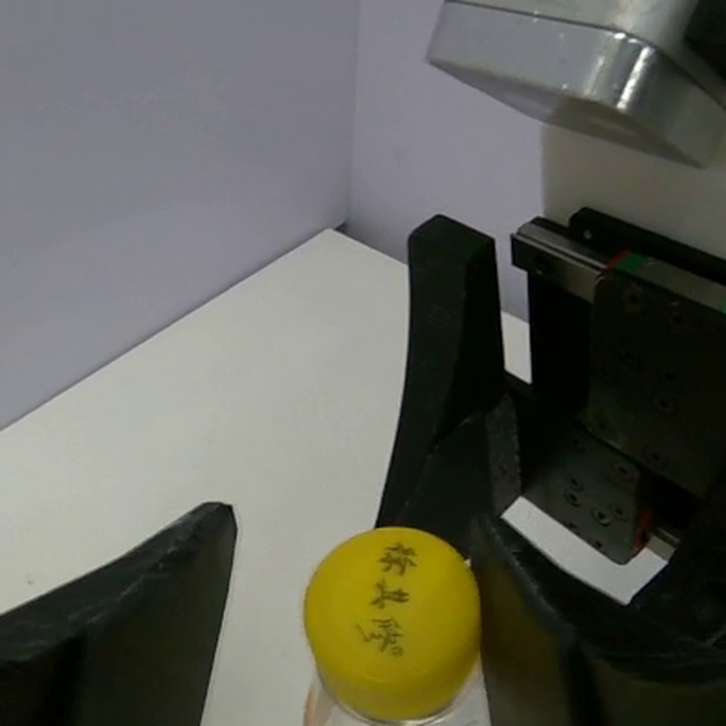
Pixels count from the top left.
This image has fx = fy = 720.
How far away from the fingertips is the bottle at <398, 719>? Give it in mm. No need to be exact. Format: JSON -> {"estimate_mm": 39}
